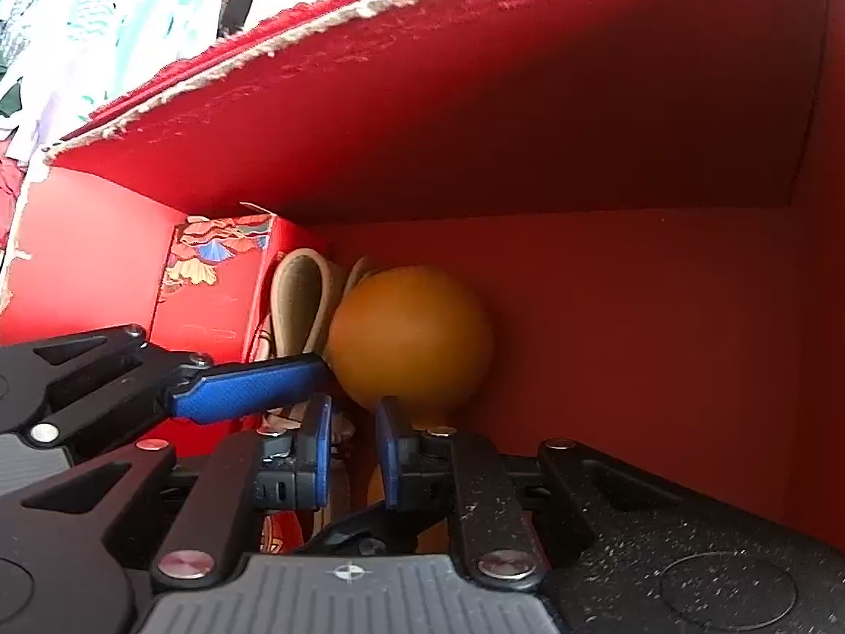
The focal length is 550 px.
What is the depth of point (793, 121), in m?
0.108
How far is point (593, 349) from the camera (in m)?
0.186
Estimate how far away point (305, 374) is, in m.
0.197
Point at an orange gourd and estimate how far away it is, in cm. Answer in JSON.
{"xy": [409, 330], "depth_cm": 17.4}
